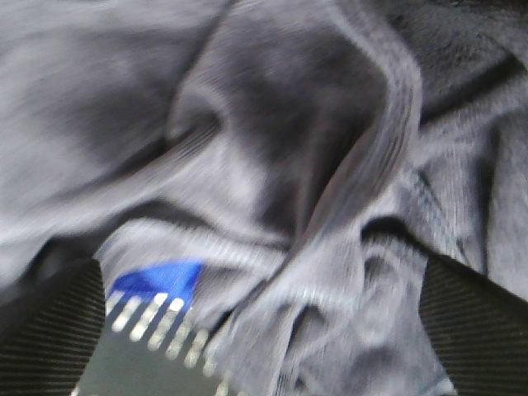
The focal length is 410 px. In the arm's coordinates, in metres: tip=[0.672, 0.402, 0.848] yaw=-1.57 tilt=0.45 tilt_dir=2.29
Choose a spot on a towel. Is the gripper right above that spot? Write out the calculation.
Towel: pixel (272, 148)
Where the gripper would land: (314, 169)
Error right in the picture ≈ -0.018 m
Error up in the picture ≈ 0.006 m
Picture right, in the arm's axes = (cos(yaw), sin(yaw)) = (cos(-1.57), sin(-1.57)) = (0.001, -1.000)
Picture up, in the arm's axes = (-sin(yaw), cos(yaw)) = (1.000, 0.001)
Move = error right × picture right + error up × picture up = -0.018 × (0.001, -1.000) + 0.006 × (1.000, 0.001) = (0.006, 0.018) m
New position = tip + move = (0.672, 0.402) + (0.006, 0.018) = (0.678, 0.420) m
Distance to move = √(0.006² + 0.018²) = 0.019 m
Lined up (within 0.02 m)? 0.019 < 0.02, so yes
